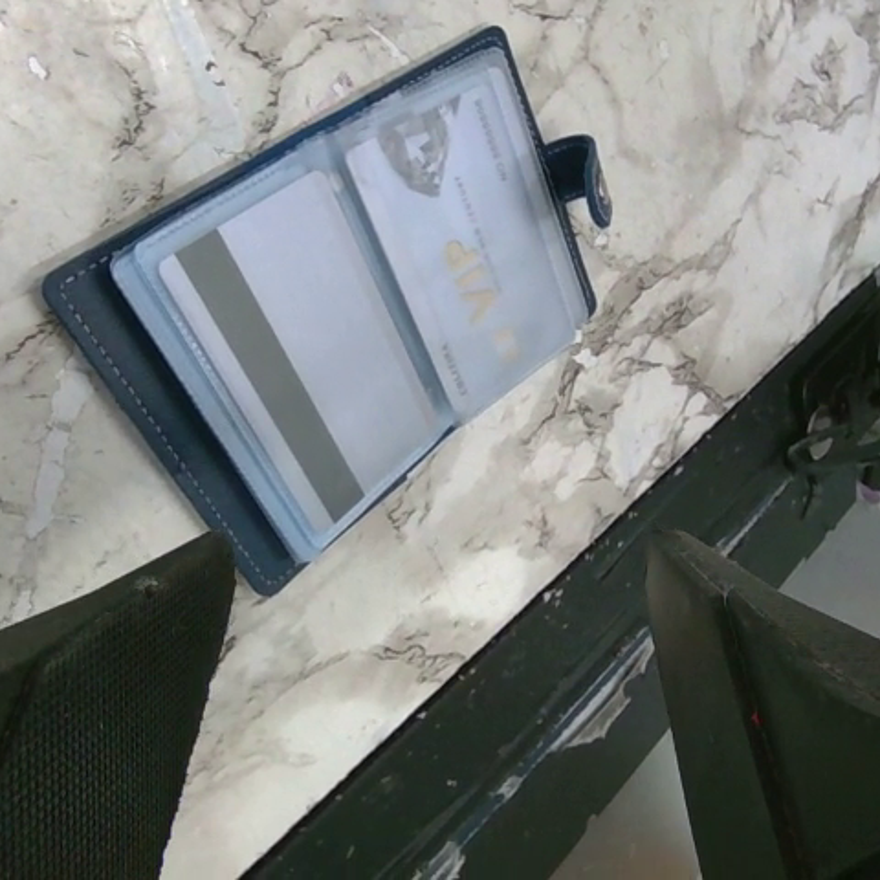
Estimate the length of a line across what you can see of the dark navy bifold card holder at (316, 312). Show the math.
Physical size ≈ 9.9 cm
Edges: (266, 148), (463, 420)
Apparent size = sqrt((463 - 266)^2 + (420 - 148)^2) = 336 px
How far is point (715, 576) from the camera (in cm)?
11.5
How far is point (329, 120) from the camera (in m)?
0.215
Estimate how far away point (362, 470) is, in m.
0.232
